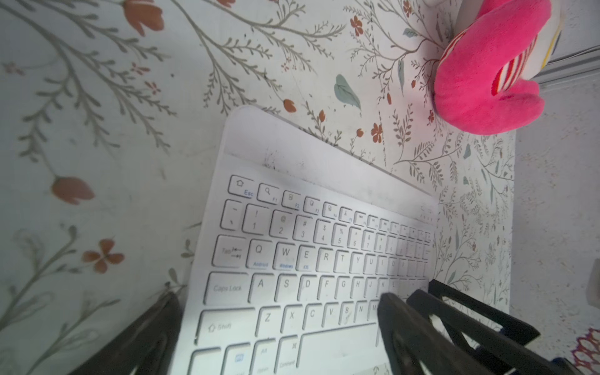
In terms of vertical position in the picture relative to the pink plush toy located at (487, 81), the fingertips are further down.
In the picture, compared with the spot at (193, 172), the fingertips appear lower.
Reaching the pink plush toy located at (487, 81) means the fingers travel 7 inches to the right, 3 inches up and 6 inches forward.
